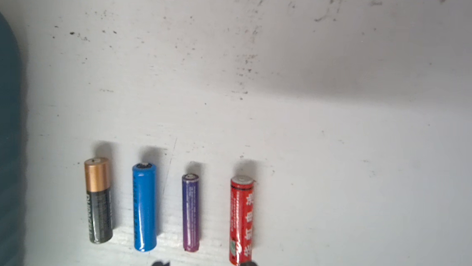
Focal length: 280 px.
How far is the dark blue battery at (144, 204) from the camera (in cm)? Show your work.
True span ≈ 5.0 cm
Edges: (144, 163), (144, 251)
Span in pixels = 251 - 163 = 88 px
Depth = focal length * true span / span in pixels = 280 * 5.0 / 88 = 15.9 cm
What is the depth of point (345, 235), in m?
0.163
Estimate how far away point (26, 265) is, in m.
0.195
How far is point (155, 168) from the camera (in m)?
0.165
